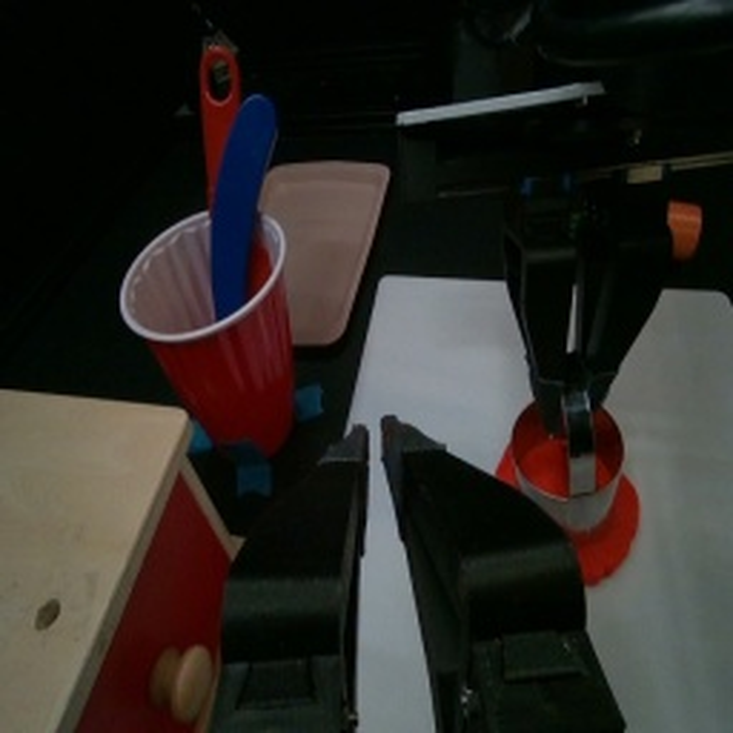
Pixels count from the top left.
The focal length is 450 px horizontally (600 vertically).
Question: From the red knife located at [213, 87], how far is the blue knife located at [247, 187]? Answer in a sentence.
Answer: The direct distance between the red knife located at [213, 87] and the blue knife located at [247, 187] works out to 5.2 cm.

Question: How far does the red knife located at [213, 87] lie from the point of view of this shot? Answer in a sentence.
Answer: The image puts the red knife located at [213, 87] at a depth of 26.8 cm.

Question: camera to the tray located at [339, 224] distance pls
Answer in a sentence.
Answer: Looking through the camera, the tray located at [339, 224] is about 43.5 cm away.

